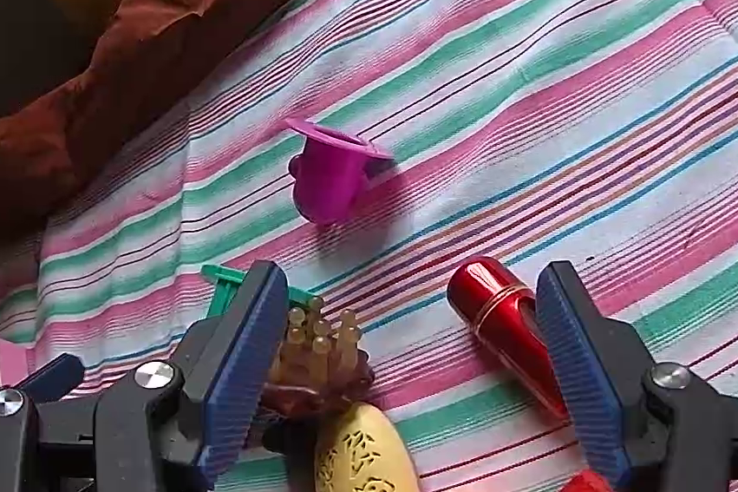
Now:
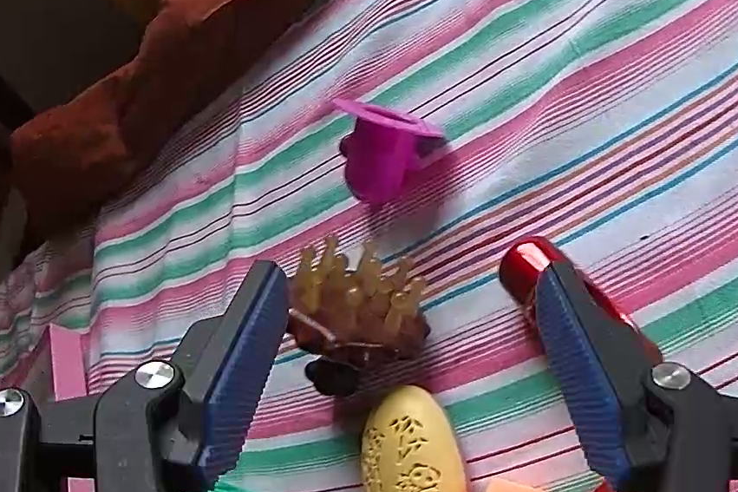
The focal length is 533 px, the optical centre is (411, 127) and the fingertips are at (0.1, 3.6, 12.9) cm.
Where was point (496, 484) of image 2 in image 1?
out of view
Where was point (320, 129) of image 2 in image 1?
[270, 148]
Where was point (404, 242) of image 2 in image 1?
[351, 263]
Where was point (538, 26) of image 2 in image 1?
[487, 52]
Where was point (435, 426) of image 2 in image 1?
[388, 441]
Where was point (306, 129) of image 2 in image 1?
[257, 148]
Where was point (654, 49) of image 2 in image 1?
[601, 76]
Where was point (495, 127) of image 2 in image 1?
[443, 151]
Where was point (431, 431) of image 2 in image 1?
[384, 446]
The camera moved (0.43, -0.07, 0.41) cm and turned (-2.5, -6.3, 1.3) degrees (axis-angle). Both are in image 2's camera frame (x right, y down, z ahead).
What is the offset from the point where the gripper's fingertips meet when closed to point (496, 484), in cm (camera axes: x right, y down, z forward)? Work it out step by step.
In image 1: out of view, so can't triangulate
Depth by eye ≈ 14.5 cm
Right of the camera ≈ 2.8 cm
Down from the camera ≈ 11.7 cm
Offset = (right, down, depth) - fingertips = (2.8, 11.7, 14.5) - (0.1, 3.6, 12.9) = (2.7, 8.1, 1.6) cm
Is that point where the fingertips would close? no
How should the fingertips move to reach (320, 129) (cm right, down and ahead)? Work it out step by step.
In image 1: (270, 148)
Lens distortion: too large to triangulate
Depth by eye ≈ 32.5 cm
Right of the camera = (x - centre x) * depth / focal length = (320 - 411) * 32.5 / 533 = -5.5 cm
Down from the camera = (y - centre y) * depth / focal length = (129 - 127) * 32.5 / 533 = 0.1 cm
Offset = (right, down, depth) - fingertips = (-5.5, 0.1, 32.5) - (0.1, 3.6, 12.9) = (-5.6, -3.5, 19.6) cm
Is that point where the fingertips would close? no
